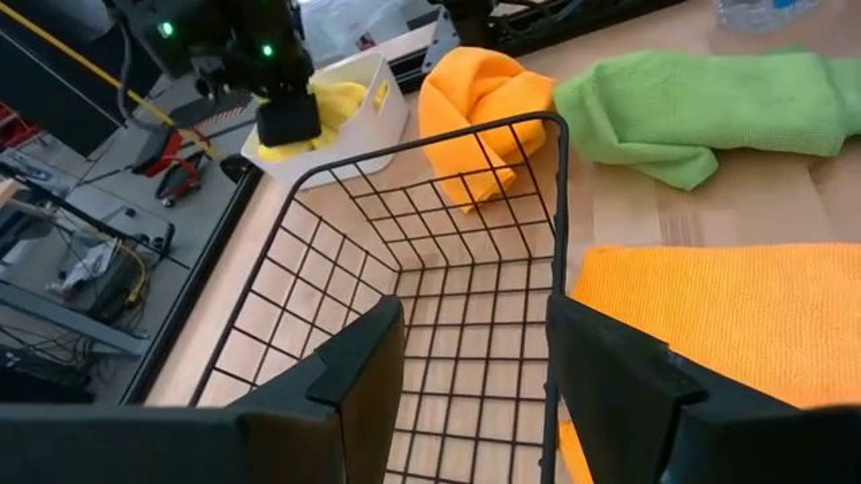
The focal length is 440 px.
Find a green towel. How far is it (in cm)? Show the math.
Position in the image: (659, 106)
Opposite edges: (707, 178), (708, 57)
Span in the image = √((708 − 707)² + (178 − 57)²) = 121 px
Real span ≈ 9.0 cm
Distance from the camera = focal length × real span / span in the image = 440 × 9.0 / 121 = 32.7 cm
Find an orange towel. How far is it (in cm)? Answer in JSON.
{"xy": [751, 308], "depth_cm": 23.9}
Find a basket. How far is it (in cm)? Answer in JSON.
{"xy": [437, 246], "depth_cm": 40.1}
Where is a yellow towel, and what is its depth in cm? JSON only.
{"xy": [339, 96], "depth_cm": 54.2}
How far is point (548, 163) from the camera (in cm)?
41.6
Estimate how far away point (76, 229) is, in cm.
312.4
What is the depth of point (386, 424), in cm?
8.5
